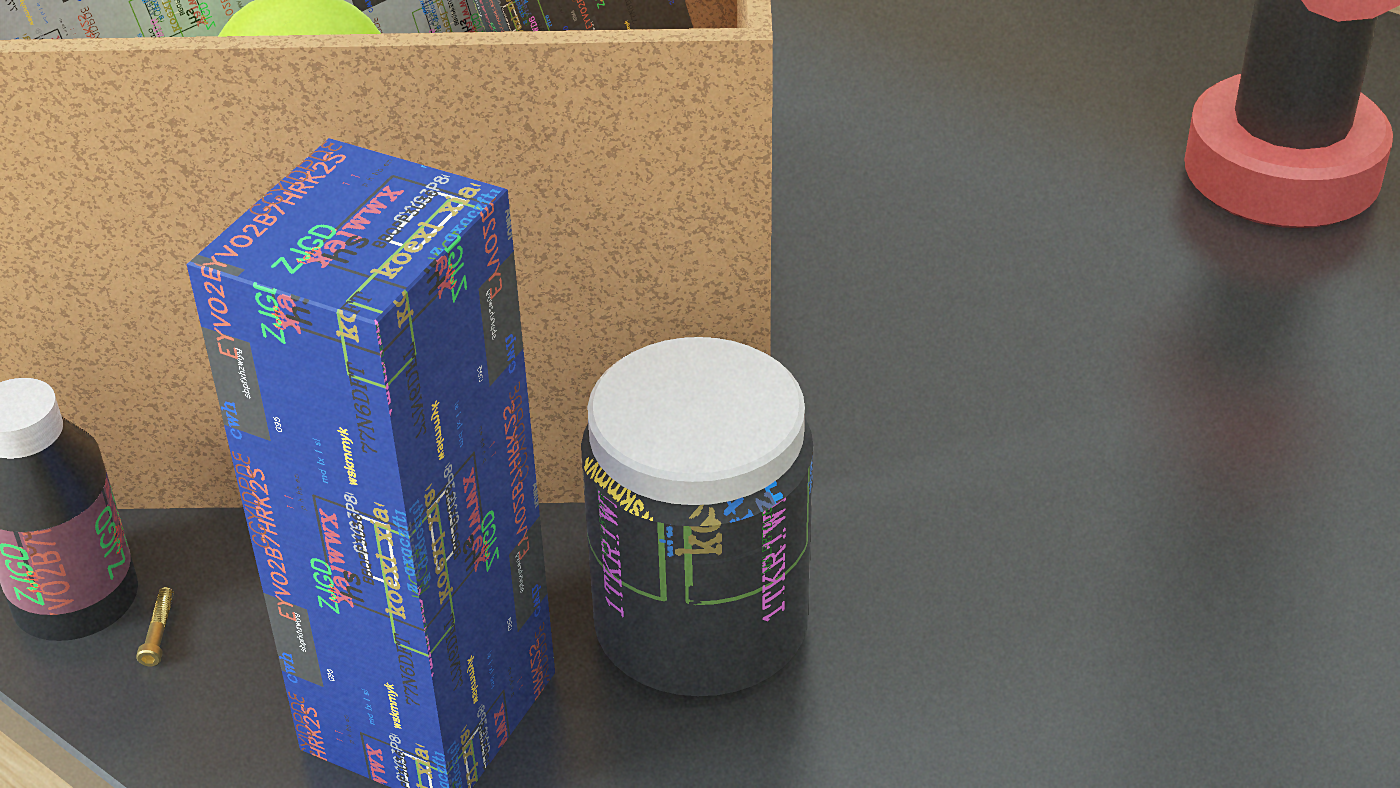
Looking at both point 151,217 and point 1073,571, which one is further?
point 1073,571

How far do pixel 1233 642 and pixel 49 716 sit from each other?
451 mm

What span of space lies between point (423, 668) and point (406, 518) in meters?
0.071

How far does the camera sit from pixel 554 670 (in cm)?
75.7

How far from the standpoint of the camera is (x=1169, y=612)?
0.777 m

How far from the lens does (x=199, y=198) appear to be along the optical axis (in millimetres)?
728

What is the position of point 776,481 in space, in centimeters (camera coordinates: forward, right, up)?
(69.3, 2.7, -3.0)

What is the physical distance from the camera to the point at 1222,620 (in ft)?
2.538

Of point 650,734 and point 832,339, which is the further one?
point 832,339

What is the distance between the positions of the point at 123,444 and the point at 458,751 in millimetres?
213

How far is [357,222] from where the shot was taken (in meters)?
0.598

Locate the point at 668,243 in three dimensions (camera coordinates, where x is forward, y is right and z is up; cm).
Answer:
(74.1, -1.2, 5.6)

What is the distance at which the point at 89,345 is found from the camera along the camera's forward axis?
0.773 metres

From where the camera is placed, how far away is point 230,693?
29.70 inches

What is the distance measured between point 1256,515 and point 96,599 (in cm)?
46.5

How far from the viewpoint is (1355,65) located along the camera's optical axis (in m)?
0.930

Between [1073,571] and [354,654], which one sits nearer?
[354,654]
